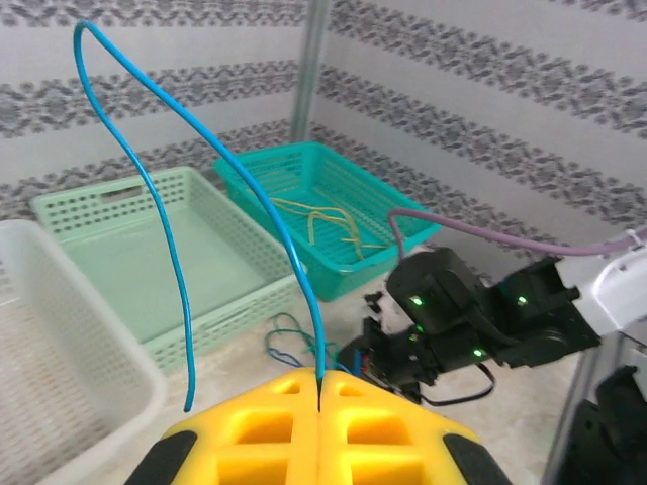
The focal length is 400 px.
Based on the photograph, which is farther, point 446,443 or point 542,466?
point 542,466

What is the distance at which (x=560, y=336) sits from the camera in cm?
32.5

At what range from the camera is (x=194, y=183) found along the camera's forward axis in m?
0.711

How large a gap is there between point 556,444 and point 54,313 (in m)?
0.647

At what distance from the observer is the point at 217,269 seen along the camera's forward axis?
2.092 ft

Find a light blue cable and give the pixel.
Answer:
(317, 328)

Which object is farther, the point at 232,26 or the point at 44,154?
the point at 232,26

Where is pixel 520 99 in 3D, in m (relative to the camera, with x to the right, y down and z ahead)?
(0.337, -0.243, 0.654)

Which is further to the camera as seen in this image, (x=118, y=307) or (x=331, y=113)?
(x=331, y=113)

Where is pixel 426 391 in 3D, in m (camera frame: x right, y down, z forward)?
(0.145, 0.194, 0.527)

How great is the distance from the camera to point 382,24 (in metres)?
0.754

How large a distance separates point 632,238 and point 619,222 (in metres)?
0.393

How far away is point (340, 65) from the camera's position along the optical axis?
0.846 meters

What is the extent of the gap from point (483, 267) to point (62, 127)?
777mm

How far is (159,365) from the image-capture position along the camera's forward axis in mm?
463

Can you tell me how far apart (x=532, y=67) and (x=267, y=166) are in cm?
48.5

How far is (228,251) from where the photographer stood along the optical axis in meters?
0.676

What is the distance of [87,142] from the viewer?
60.9 cm
